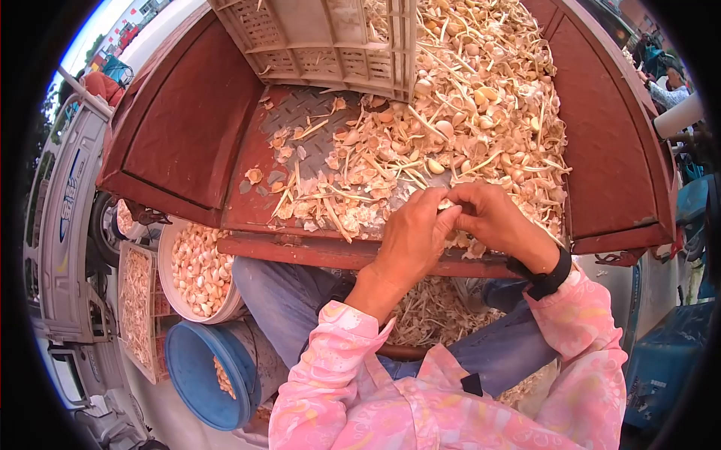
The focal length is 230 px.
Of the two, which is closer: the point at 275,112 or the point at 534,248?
the point at 534,248

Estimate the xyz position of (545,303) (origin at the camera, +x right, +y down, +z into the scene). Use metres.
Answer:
(0.215, 0.090, 0.214)

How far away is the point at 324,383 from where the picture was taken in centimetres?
22.0

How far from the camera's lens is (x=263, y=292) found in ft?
1.13

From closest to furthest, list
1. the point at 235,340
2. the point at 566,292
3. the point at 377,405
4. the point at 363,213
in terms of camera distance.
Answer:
1. the point at 566,292
2. the point at 377,405
3. the point at 363,213
4. the point at 235,340

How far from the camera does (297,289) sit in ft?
1.28

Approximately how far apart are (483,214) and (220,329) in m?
0.59

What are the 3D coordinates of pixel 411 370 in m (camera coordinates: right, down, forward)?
(0.071, 0.243, 0.346)

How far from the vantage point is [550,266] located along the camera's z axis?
19.4 centimetres

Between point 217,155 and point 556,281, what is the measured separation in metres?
0.50

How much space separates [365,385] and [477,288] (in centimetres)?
45.7

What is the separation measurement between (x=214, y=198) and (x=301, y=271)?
0.697ft

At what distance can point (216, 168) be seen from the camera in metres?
0.30

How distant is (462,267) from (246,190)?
0.37 metres

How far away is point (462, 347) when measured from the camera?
345 millimetres

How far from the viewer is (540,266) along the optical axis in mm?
199

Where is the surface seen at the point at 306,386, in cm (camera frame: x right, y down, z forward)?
(-7.5, 17.8, 21.3)

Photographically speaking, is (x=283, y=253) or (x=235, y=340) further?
(x=235, y=340)

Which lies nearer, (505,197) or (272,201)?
(505,197)

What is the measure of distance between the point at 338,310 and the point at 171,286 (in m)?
0.50

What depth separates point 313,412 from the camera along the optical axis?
0.623 feet

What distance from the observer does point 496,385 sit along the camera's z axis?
27.8cm

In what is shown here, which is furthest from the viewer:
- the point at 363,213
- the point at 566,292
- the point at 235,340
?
the point at 235,340
